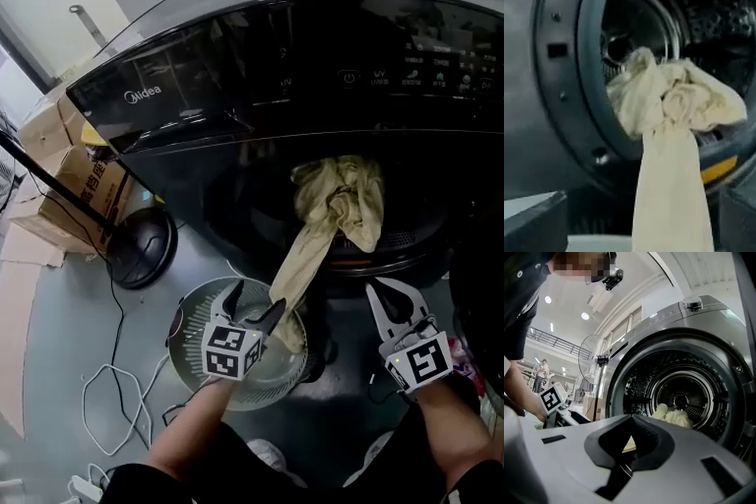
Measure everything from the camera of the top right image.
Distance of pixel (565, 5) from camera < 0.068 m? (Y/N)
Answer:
N
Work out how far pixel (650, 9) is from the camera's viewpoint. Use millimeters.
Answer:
588
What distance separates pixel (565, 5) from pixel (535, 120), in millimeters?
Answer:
102
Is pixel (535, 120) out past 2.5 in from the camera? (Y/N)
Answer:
Y
